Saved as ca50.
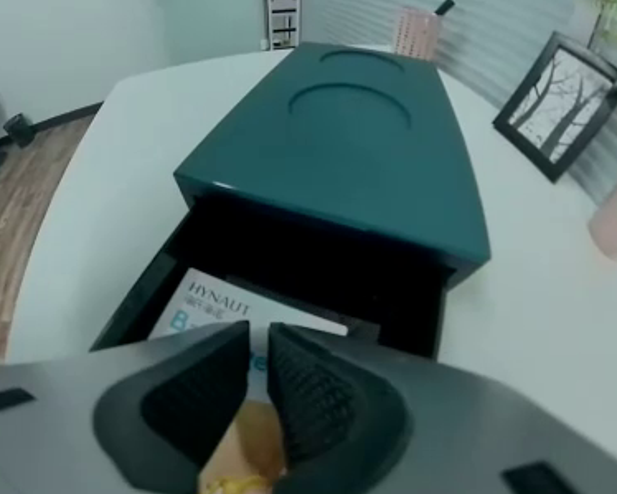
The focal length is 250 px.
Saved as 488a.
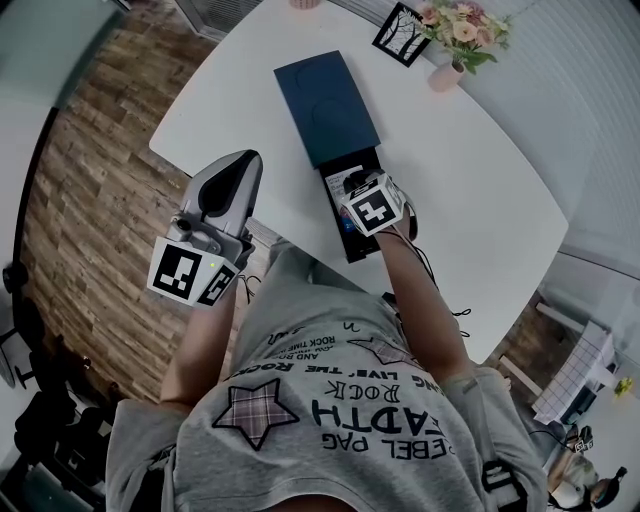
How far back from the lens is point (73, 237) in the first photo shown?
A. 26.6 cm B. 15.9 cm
B
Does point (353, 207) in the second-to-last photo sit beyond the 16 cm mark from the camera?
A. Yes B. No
B
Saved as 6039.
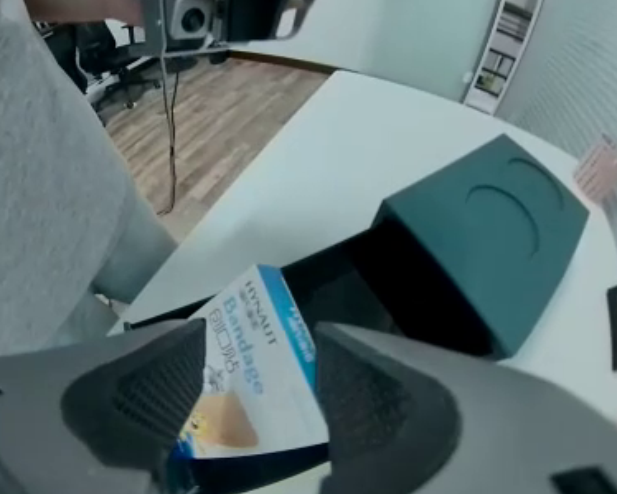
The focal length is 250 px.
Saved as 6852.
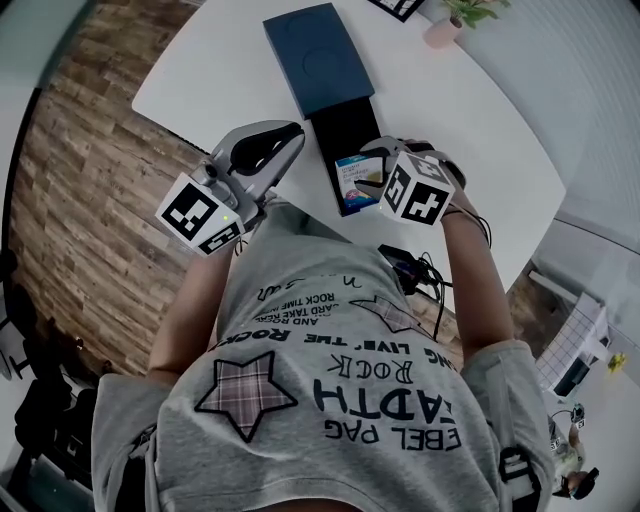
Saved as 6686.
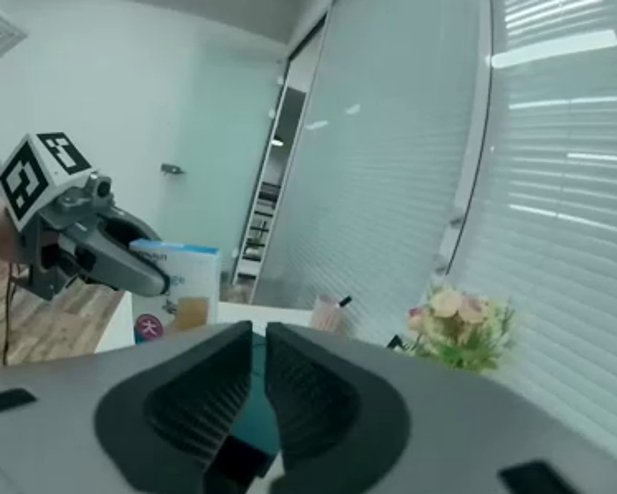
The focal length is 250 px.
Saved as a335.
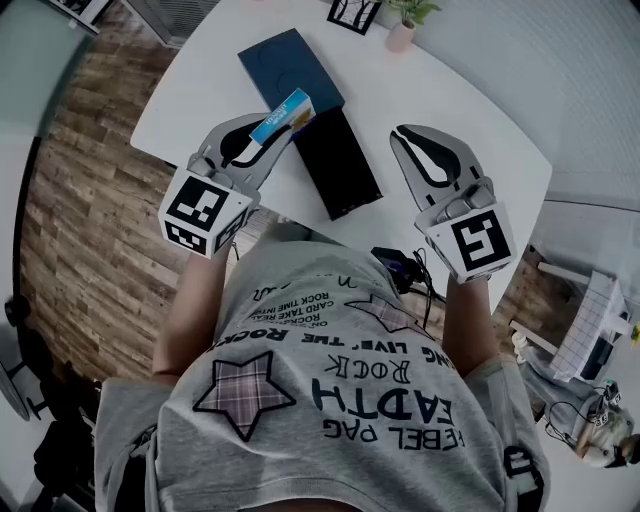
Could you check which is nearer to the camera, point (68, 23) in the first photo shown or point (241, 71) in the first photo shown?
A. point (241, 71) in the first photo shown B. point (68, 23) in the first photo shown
A
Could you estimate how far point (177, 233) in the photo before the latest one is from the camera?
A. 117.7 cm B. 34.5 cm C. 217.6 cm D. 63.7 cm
C
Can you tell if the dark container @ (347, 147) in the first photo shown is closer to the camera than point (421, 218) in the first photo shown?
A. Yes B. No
B
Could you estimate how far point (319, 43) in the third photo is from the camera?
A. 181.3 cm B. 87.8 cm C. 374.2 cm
A
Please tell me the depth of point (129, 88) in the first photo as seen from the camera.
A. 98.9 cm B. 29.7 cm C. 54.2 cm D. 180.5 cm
B
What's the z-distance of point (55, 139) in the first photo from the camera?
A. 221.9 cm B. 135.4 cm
B
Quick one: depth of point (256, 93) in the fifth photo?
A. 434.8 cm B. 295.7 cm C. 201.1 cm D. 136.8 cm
C
